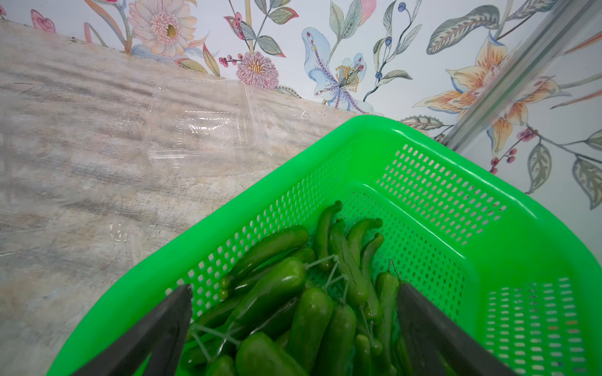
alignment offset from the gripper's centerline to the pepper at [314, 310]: 1.2 cm right and 3.9 cm down
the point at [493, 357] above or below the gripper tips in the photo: below
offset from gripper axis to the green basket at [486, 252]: 24.4 cm right and 10.9 cm down
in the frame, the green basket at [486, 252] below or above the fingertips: above
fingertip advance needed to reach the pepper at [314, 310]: 2.2 cm
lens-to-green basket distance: 26.8 cm
